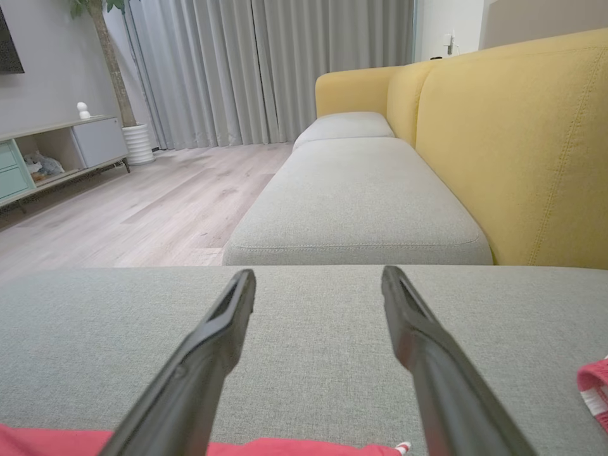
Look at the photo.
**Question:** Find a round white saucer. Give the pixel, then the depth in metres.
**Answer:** I can't answer that: there isn't a round white saucer in the photo.

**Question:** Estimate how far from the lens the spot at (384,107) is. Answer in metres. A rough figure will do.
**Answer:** 2.7 metres

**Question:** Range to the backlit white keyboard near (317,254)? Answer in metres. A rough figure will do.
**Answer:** I'd need a view that shows the backlit white keyboard, and this one doesn't.

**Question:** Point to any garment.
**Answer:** (4,437)

